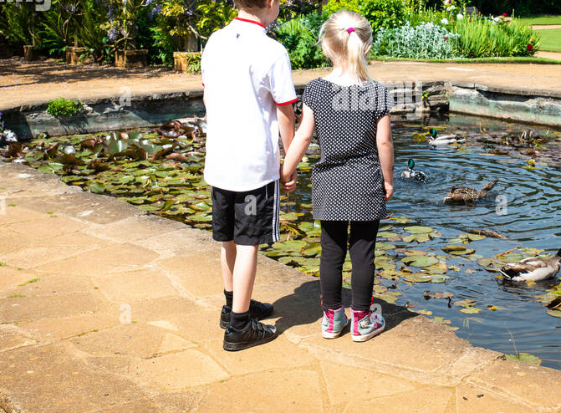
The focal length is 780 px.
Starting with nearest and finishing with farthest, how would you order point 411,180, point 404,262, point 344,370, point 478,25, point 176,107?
point 344,370, point 404,262, point 411,180, point 176,107, point 478,25

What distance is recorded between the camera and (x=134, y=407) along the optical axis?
8.83 ft

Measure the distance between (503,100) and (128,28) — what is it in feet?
22.9

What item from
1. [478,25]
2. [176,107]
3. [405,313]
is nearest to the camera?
[405,313]

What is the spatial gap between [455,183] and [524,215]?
1.06 meters

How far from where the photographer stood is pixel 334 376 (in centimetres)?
287

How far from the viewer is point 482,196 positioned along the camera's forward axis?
20.0ft

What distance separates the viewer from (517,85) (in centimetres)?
999

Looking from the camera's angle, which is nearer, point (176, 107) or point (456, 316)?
point (456, 316)

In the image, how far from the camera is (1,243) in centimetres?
453

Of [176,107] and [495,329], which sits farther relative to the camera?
[176,107]

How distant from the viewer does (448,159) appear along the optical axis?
764 cm

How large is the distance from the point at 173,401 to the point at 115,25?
12020 mm

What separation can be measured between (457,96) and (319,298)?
293 inches

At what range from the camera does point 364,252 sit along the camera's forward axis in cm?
323

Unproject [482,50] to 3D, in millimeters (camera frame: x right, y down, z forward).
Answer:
(3802, -2927, 14224)

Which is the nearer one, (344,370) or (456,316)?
(344,370)

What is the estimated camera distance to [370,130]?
3.12m

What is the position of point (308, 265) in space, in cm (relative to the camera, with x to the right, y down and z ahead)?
(17, 35, 469)

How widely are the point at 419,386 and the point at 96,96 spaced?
309 inches

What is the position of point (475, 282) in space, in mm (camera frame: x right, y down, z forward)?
(1100, 435, 4369)

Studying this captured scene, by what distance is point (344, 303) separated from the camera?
3545 mm

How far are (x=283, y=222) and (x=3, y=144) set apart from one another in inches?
166
